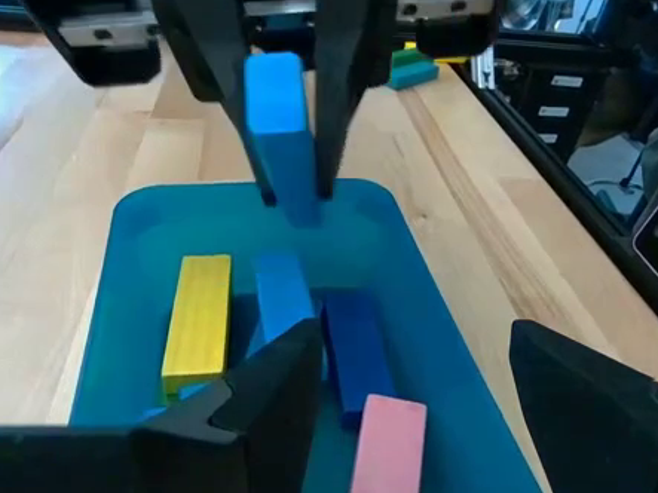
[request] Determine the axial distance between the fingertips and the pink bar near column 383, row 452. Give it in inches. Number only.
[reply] 1.7
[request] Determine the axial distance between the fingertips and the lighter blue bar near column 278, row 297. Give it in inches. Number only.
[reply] 3.8
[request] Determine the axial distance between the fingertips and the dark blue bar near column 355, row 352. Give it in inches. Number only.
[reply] 4.0
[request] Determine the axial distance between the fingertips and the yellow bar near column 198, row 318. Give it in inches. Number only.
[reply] 3.2
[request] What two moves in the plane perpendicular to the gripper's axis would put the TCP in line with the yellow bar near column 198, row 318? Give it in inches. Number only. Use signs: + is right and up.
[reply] -3.1, -1.4
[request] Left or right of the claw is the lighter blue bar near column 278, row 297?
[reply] left
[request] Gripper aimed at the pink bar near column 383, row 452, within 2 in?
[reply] No.
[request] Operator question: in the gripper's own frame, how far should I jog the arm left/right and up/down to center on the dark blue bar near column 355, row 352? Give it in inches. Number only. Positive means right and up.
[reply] -0.5, -2.4
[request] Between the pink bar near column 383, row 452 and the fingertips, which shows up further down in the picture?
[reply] The pink bar near column 383, row 452.
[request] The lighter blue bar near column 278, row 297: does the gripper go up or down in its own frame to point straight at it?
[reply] down
